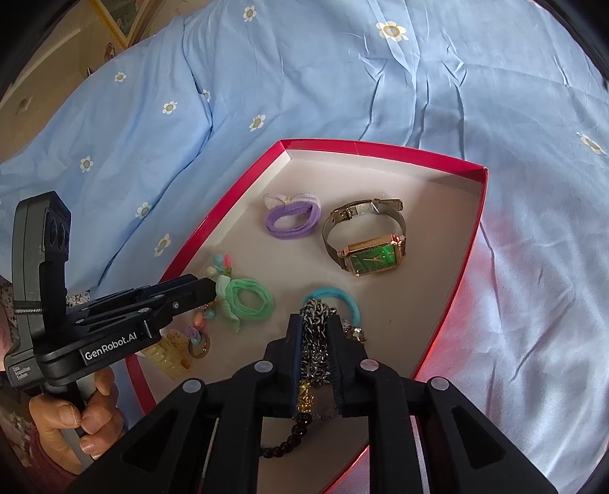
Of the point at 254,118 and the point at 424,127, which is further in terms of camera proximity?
the point at 254,118

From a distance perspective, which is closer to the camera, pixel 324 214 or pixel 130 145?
pixel 324 214

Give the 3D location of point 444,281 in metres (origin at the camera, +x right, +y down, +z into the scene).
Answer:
(0.078, 0.012, 0.119)

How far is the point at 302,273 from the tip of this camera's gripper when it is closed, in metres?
0.05

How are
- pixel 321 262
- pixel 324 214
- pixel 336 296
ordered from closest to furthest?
pixel 336 296 → pixel 321 262 → pixel 324 214

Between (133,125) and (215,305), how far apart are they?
664mm

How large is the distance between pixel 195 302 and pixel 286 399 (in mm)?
110

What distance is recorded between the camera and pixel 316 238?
0.18 meters

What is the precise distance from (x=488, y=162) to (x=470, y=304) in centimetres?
14.6

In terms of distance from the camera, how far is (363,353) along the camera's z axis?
0.09m

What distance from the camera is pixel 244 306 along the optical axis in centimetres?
16.3

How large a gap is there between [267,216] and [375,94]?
265 mm

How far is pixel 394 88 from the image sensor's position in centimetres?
26.3

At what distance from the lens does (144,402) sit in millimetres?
131

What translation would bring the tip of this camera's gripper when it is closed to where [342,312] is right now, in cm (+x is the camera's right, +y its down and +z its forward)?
(1.9, -0.6, 0.7)

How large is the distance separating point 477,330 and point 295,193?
18.7cm

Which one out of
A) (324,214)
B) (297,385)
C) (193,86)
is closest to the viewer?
(297,385)

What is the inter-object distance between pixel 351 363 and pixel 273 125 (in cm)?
42.3

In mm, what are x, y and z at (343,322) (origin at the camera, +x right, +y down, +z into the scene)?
(20, 35, 130)

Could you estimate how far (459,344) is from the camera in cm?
10.0

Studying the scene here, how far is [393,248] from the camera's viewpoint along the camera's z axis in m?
0.13

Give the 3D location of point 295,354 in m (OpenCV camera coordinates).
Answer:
(-0.005, 0.036, 0.086)

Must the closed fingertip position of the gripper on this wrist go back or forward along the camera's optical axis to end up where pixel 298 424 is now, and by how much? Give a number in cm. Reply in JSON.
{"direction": "back", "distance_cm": 2.7}

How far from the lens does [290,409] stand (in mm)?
65

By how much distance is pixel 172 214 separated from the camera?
0.38m

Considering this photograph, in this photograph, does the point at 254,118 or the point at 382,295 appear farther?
the point at 254,118

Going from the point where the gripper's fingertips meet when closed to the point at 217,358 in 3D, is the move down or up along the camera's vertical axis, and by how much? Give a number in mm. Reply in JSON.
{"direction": "down", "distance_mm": 36}
